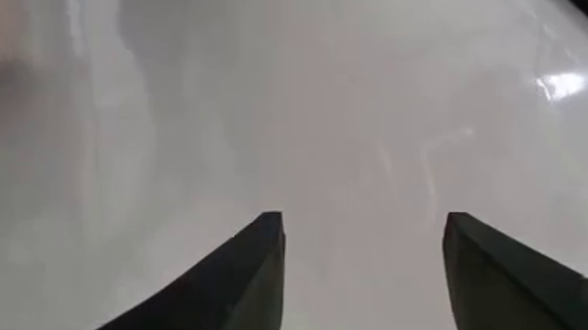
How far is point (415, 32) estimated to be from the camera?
1.469ft

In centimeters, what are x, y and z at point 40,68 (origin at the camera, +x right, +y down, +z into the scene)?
(-20.9, -8.0, 42.4)

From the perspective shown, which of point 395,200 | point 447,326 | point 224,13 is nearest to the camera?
point 447,326

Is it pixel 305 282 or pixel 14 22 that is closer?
pixel 305 282

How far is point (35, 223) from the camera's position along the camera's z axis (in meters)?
0.332

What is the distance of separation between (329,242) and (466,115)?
154 mm

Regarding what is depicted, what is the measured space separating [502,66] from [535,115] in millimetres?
57

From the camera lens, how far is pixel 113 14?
46.7 centimetres

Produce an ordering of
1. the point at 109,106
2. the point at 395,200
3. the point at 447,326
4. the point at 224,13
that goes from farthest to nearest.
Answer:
the point at 224,13, the point at 109,106, the point at 395,200, the point at 447,326

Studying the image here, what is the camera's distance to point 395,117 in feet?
1.262

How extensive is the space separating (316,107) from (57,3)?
278mm

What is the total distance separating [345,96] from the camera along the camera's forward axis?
39.9 centimetres

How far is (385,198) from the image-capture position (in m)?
0.339

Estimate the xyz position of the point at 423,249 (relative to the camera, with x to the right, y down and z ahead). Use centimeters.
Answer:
(8.1, 5.2, 31.6)

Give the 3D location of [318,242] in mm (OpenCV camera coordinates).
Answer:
(16, 48, 320)

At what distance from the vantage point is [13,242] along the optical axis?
12.74 inches

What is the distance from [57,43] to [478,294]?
17.62 inches

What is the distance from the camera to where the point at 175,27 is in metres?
0.455

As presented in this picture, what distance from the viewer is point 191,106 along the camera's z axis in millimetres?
395

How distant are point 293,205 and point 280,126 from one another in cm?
7.0

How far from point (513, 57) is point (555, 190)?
0.455 feet

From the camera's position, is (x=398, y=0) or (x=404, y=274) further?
(x=398, y=0)
